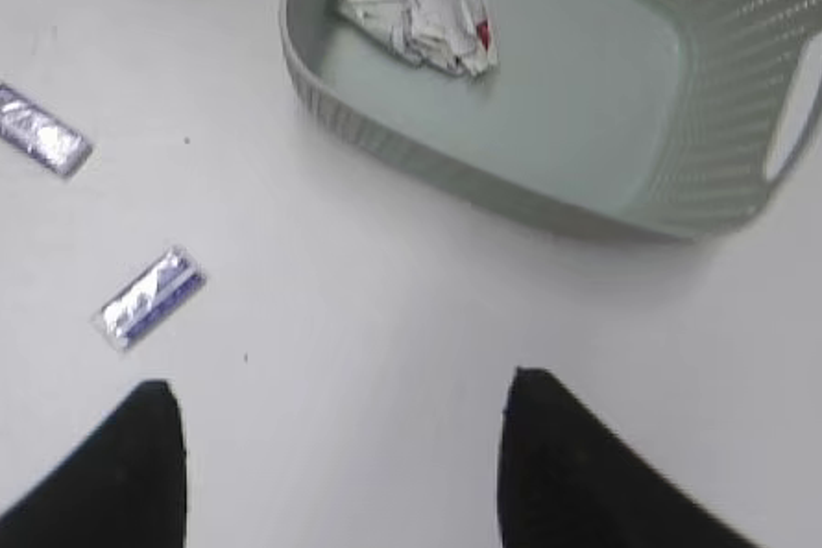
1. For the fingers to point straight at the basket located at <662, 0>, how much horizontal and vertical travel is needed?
Right by 15.9 centimeters, up by 0.3 centimeters
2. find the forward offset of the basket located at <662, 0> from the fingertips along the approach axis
34.9 centimeters
